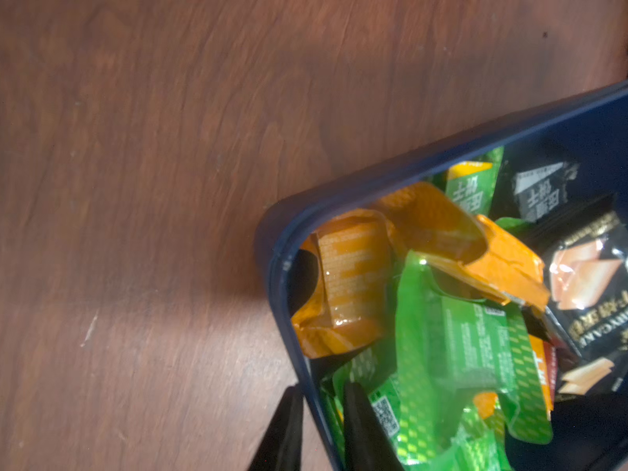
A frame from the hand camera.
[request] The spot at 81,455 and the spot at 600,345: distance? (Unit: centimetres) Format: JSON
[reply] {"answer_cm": 26.7}
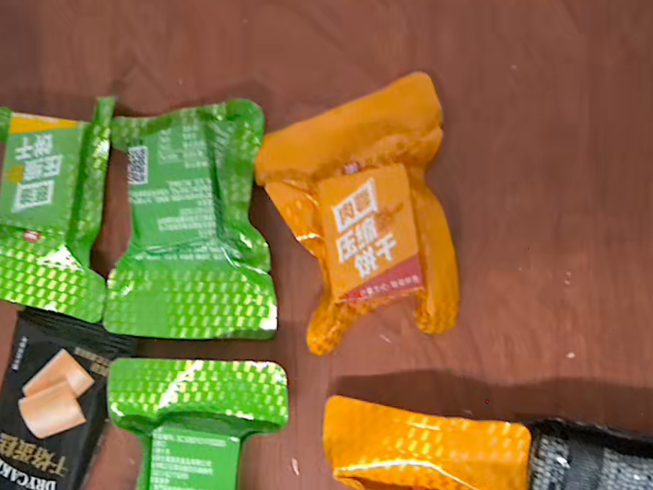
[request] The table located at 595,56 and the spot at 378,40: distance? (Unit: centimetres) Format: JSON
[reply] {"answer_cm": 7.5}
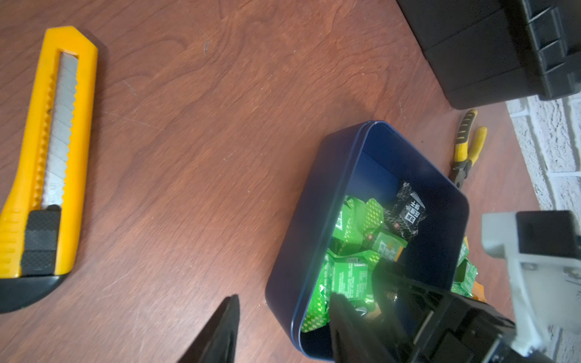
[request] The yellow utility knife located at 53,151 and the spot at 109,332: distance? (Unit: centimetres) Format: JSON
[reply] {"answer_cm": 11.9}
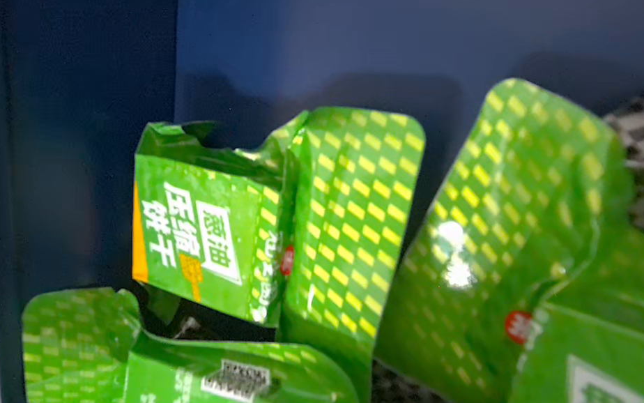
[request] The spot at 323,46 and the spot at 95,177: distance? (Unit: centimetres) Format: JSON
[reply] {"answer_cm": 6.1}
